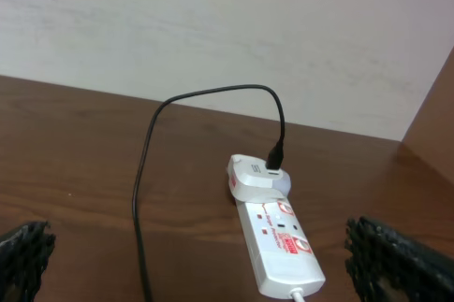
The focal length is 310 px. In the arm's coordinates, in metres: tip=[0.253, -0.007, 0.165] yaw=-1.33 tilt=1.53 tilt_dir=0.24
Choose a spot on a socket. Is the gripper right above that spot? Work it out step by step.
Socket: at (278, 245)
Spot straight below the gripper: below the picture
Offset right in the picture ≈ 0.112 m
Offset up in the picture ≈ 0.157 m
Picture right, in the arm's axes = (cos(yaw), sin(yaw)) = (cos(-1.33), sin(-1.33)) = (0.238, -0.971)
Picture up, in the arm's axes = (-sin(yaw), cos(yaw)) = (0.971, 0.238)
Move = offset right · picture right + offset up · picture up = 0.112 · (0.238, -0.971) + 0.157 · (0.971, 0.238) = (0.179, -0.071) m
New position = tip + move = (0.253, -0.007) + (0.179, -0.071) = (0.432, -0.078) m
Distance to move = √(0.179² + (-0.071)²) = 0.193 m
Lined up (within 0.02 m)? 0.193 ≥ 0.02, so no
